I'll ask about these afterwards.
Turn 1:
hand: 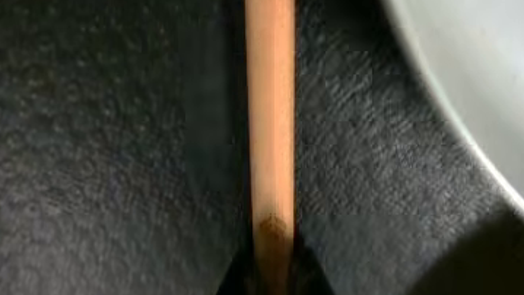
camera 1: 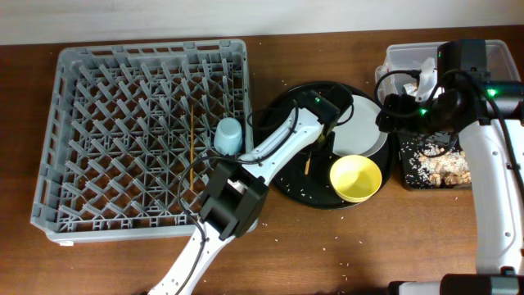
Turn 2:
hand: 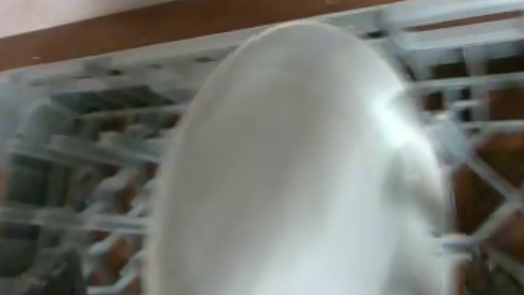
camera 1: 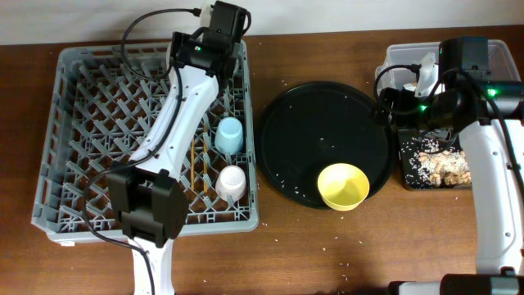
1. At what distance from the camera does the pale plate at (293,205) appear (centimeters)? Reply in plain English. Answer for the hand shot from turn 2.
The pale plate at (293,205) is at a depth of 20.9cm.
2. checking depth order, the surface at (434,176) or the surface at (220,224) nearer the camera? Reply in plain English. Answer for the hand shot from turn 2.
Between the surface at (434,176) and the surface at (220,224), the lens is nearest to the surface at (220,224).
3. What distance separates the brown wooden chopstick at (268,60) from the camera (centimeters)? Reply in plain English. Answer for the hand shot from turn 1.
Seen from the camera, the brown wooden chopstick at (268,60) lies at a depth of 7.6cm.
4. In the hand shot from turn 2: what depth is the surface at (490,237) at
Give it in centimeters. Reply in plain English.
The surface at (490,237) has a depth from the camera of 26.0cm.
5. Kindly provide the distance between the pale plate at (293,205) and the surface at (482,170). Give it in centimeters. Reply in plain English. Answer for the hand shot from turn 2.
The distance separating the pale plate at (293,205) and the surface at (482,170) is roughly 12.7cm.
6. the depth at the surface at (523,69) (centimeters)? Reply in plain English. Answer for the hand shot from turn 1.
The depth of the surface at (523,69) is 8.1cm.
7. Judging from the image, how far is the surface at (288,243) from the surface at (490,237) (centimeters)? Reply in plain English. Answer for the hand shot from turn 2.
A string stretched from the surface at (288,243) to the surface at (490,237) would measure 12.7cm.
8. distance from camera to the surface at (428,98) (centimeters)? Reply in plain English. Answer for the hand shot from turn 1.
The picture puts the surface at (428,98) at a depth of 8.3cm.
